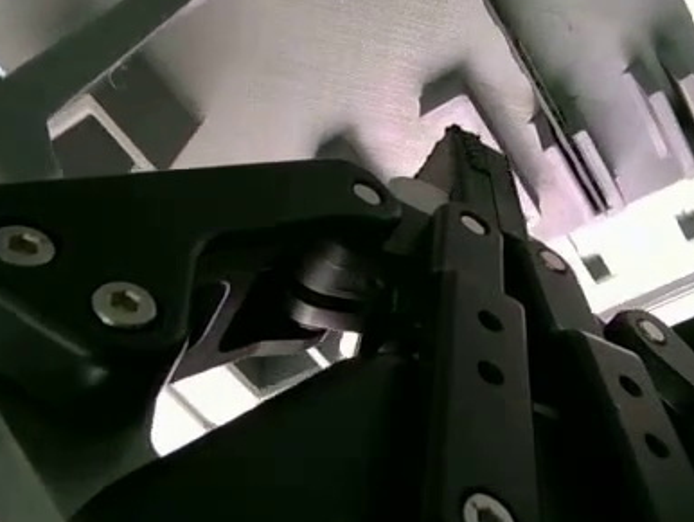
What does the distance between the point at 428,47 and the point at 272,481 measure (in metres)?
0.19

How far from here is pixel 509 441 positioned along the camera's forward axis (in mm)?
76

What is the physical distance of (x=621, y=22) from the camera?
0.22m

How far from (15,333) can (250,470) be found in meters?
0.03

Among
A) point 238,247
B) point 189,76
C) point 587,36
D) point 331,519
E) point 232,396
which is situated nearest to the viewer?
point 331,519

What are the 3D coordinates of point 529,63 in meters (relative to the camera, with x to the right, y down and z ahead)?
(0.060, -0.065, 0.228)

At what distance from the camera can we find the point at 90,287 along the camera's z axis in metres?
0.08

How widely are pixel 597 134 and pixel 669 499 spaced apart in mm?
187

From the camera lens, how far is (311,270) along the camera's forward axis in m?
0.11

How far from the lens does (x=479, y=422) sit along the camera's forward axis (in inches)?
3.02

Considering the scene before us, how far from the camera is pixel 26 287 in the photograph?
0.249 ft

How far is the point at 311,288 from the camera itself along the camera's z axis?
0.12 m

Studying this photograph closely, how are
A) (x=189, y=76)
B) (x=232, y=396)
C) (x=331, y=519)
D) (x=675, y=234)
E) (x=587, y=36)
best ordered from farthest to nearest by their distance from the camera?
1. (x=232, y=396)
2. (x=675, y=234)
3. (x=189, y=76)
4. (x=587, y=36)
5. (x=331, y=519)

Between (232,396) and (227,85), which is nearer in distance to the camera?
(227,85)

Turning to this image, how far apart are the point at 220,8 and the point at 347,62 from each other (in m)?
0.04

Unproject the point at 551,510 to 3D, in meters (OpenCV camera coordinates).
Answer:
(0.023, 0.028, 0.079)

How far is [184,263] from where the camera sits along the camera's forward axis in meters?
0.09

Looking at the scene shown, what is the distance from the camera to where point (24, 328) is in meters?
0.07

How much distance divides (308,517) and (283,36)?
19.2cm

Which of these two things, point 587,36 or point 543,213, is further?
point 543,213

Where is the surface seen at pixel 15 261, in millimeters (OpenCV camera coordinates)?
(-35, 0, 78)

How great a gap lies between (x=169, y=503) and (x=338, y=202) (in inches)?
2.27
